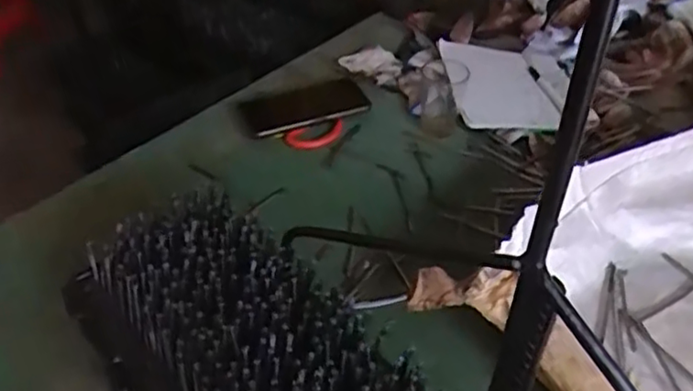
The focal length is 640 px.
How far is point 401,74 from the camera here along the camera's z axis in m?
0.916

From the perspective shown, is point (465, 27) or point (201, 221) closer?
point (201, 221)

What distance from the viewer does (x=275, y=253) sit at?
46.9 cm

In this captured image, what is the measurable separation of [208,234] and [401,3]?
796mm

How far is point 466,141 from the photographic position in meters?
0.793

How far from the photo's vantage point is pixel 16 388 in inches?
20.89

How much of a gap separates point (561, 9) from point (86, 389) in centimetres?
89.7

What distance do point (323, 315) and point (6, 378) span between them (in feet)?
1.001

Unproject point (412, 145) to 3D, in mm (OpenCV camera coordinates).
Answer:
(83, -63, 795)

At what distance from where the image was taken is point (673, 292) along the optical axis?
0.611 metres

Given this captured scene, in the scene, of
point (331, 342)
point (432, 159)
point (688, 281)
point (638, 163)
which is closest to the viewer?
point (331, 342)

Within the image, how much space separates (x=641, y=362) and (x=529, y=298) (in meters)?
0.293

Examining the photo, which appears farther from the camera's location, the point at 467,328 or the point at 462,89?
the point at 462,89

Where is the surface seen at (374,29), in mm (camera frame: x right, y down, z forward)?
(45, -268, 1029)

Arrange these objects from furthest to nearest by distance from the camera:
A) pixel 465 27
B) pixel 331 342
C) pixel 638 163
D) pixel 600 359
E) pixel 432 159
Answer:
1. pixel 465 27
2. pixel 432 159
3. pixel 638 163
4. pixel 331 342
5. pixel 600 359

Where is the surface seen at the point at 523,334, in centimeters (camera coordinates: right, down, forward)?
(9.4, 7.3, 33.6)

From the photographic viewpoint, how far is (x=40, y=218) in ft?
2.344

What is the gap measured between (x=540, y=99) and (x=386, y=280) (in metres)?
0.369

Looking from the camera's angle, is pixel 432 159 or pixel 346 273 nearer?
pixel 346 273

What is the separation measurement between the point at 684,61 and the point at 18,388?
918mm

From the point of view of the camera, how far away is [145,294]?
43.9 centimetres

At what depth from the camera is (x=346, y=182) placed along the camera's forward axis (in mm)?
739

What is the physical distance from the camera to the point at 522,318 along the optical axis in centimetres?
33.1
